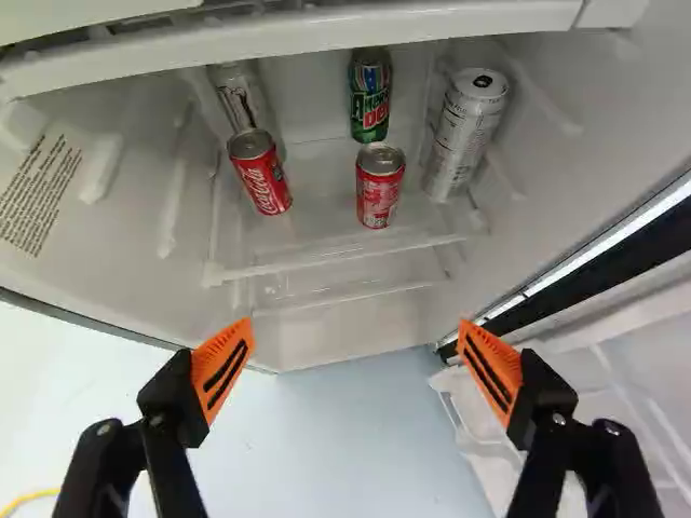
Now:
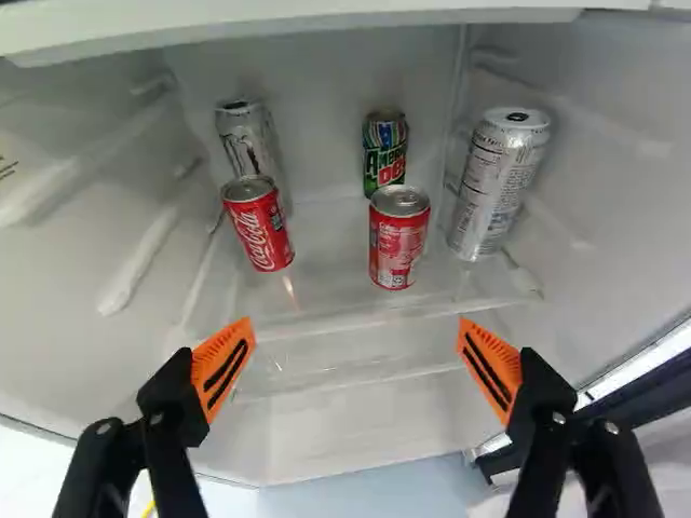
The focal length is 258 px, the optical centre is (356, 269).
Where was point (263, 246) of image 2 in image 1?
[268, 195]
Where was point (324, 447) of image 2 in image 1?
[324, 345]
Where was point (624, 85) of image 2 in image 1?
[561, 71]
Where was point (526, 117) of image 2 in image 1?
[490, 81]
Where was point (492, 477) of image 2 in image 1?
[447, 359]
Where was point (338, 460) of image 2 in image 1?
[335, 353]
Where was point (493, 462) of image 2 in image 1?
[449, 350]
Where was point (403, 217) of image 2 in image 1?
[382, 175]
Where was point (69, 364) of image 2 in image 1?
[153, 292]
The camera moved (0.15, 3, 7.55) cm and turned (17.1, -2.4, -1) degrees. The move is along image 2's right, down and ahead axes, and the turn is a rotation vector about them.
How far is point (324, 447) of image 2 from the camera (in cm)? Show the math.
Same point in image 1: (324, 345)
Lens distortion: small
Corrected for the turn = (324, 345) rotated by (-17.1, 2.4, 1) degrees = (329, 439)
Disparity in y = 439 − 447 = -8 px, too small to triangulate
Depth by eye ≈ 51.4 cm
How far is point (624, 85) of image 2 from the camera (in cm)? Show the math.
Same point in image 1: (561, 71)
Lens distortion: too large to triangulate
Depth by eye ≈ 16.8 cm
